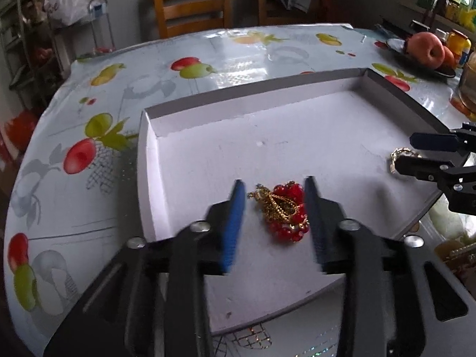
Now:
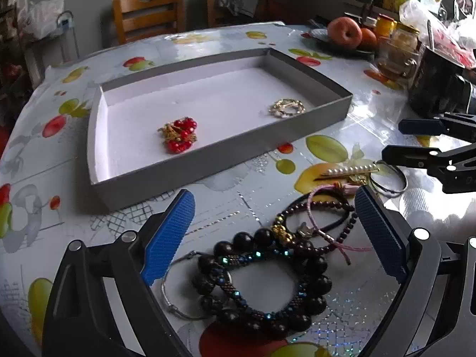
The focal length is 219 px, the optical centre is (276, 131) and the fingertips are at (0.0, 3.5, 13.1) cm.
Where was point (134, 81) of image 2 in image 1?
[198, 105]
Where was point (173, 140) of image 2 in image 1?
[278, 220]
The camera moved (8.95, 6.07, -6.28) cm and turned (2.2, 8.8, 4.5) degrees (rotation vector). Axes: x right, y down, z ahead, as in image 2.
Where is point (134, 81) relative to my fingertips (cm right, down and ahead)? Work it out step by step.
In image 1: (198, 105)
Lens distortion: too large to triangulate
Depth by eye ≈ 26.0 cm
Right of the camera ≈ -20.2 cm
Down from the camera ≈ -7.2 cm
From the fingertips = (right, down, depth) - fingertips = (-20.2, -7.2, 26.0) - (0.0, 3.5, 13.1) = (-20.2, -10.7, 12.9) cm
Would closing now pinch that exact spot? no
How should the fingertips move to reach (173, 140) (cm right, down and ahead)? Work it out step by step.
In image 1: (278, 220)
Lens distortion: small
With the camera's turn undone = (278, 220) rotated by (-2.2, -8.8, -4.5) degrees = (251, 232)
Disparity in y = 232 - 140 = 92 px
Pixels from centre = 232 - 131 = 101 px
Depth = (focal length · move down - pixels from centre · move ahead) / disparity = (219 · 6.07 - 101 · (-6.28)) / 92 = (1329.33 - (-634.28)) / 92 = 1963.61 / 92 = 21.3 cm
Right of the camera ≈ -10.8 cm
Down from the camera ≈ 0.9 cm
From the fingertips = (right, down, depth) - fingertips = (-10.8, 0.9, 21.3) - (0.0, 3.5, 13.1) = (-10.8, -2.6, 8.2) cm
Would closing now pinch that exact spot? no
